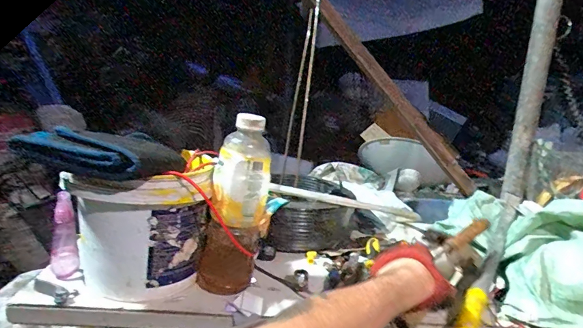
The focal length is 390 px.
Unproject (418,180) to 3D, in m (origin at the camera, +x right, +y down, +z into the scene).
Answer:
(0.572, 0.076, 1.755)

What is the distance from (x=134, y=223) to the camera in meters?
0.51

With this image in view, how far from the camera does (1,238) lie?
1.70 metres

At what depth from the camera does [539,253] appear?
2.045 feet

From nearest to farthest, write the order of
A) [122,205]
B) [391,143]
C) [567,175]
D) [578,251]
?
[122,205], [578,251], [567,175], [391,143]

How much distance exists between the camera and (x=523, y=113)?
91.1 cm

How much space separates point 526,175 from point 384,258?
0.57 meters

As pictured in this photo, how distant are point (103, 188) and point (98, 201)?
0.02 meters

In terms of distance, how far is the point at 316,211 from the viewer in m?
0.73

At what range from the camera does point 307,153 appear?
1919 millimetres

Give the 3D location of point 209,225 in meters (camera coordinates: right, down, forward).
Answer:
(-0.124, 0.092, 0.584)

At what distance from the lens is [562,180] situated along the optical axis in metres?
0.86

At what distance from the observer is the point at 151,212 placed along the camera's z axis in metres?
0.50

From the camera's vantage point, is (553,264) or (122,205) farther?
(553,264)

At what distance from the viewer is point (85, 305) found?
525mm

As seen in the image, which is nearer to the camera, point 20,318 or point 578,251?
point 20,318

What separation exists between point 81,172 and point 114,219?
7.9cm

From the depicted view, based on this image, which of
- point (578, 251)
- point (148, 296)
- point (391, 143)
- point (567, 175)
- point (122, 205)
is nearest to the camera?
point (122, 205)

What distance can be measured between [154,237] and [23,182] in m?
1.48

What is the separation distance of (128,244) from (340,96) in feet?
4.53

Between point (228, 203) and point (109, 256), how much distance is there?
0.18 meters

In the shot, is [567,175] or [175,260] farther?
[567,175]

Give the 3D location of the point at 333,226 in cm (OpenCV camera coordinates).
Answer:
(8.0, 12.0, 74.5)
